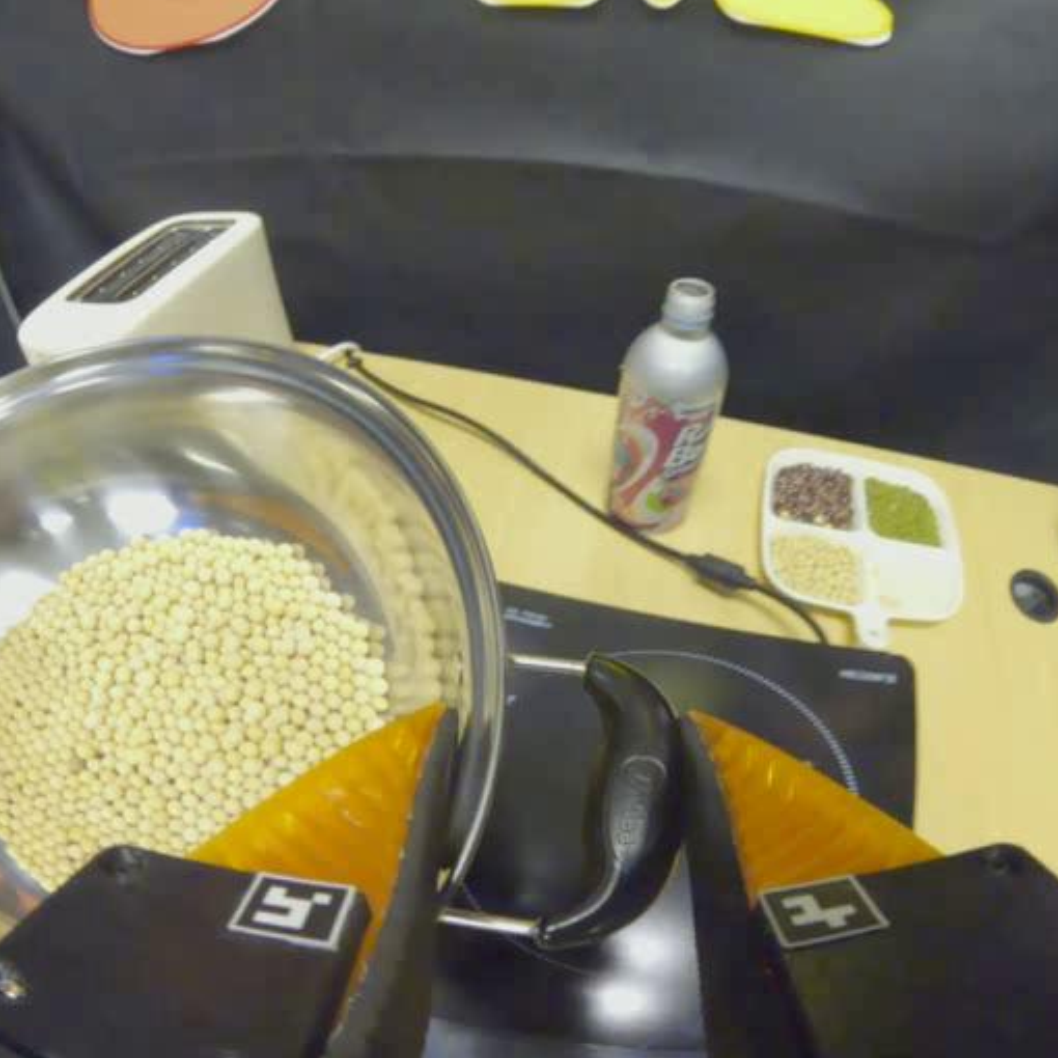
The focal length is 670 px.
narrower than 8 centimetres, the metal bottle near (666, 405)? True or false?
True
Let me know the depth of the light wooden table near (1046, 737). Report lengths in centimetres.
31.2 centimetres, roughly.
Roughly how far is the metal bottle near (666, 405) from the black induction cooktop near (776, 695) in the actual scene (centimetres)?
Close to 19.5 centimetres.
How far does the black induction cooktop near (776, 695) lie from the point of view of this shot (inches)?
Close to 12.4 inches.
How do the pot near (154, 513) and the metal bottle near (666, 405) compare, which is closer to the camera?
I'd say the pot.
